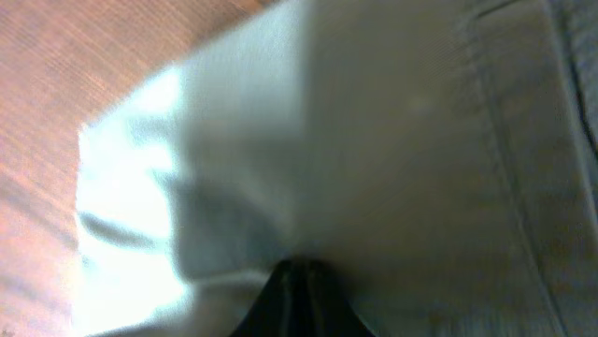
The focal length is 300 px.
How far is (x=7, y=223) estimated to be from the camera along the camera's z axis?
0.20 meters

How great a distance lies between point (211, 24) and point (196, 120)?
0.190 feet

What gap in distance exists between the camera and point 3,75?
180 mm

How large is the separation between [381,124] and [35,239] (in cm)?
24.1

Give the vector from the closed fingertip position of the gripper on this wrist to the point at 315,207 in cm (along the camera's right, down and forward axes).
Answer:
(1.0, -0.9, 10.0)

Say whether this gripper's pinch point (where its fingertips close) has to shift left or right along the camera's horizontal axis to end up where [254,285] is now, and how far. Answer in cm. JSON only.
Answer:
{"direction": "left", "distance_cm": 3.1}

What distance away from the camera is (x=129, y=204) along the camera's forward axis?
0.20 m

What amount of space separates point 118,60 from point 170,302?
0.17 metres

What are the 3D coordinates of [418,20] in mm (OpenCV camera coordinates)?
(69, -87, 177)

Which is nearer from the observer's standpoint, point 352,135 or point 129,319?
point 352,135

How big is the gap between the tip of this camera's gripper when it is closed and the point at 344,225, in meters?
0.10

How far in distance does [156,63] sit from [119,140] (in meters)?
0.06

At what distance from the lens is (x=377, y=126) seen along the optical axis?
0.620ft

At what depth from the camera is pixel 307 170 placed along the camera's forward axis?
7.57 inches

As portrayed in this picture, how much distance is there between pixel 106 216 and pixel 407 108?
210mm

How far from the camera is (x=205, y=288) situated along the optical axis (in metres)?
0.21

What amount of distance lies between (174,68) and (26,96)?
0.300ft

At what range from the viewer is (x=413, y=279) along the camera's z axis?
0.20 meters

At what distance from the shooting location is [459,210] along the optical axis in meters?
0.20

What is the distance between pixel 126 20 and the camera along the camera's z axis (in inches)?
7.03

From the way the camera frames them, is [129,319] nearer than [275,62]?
No

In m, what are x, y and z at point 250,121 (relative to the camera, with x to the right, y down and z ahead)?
(-0.031, -0.030, 0.189)

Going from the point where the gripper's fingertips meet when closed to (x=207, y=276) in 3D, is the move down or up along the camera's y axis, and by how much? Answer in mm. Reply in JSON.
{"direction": "down", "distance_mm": 42}

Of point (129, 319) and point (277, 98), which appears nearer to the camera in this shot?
point (277, 98)

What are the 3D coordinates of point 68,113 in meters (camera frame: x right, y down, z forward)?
(-0.145, -0.034, 0.187)
